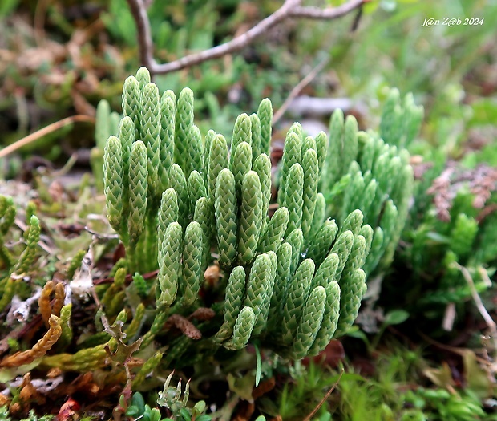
> What depth would a depth sensor at the camera report for the thin stick seen at 299,89 in inches? Round it.
It's about 7 inches away.
> What depth would a depth sensor at the camera report for the clubmoss plant seen at 232,224 in inches? Round it.
It's about 4 inches away.
> What depth would a depth sensor at the camera report for the surface at 84,81 in inches? Round it.
It's about 7 inches away.
> What depth would a depth sensor at the camera report for the surface at 121,172 in inches? Round it.
It's about 4 inches away.
> What depth would a depth sensor at the camera report for the surface at 394,124 in inches? Round it.
It's about 5 inches away.
> What depth would a depth sensor at the camera report for the surface at 408,345 in inches? Round it.
It's about 6 inches away.
> Estimate the real-world distance between the surface at 394,124 and the clubmoss plant seen at 232,224. I need it in inches. Round it.
Just about 2 inches.
> Could you tell me how far apart the surface at 84,81 and the thin stick seen at 299,89 really are in inches? Round it.
I'd say 2 inches.
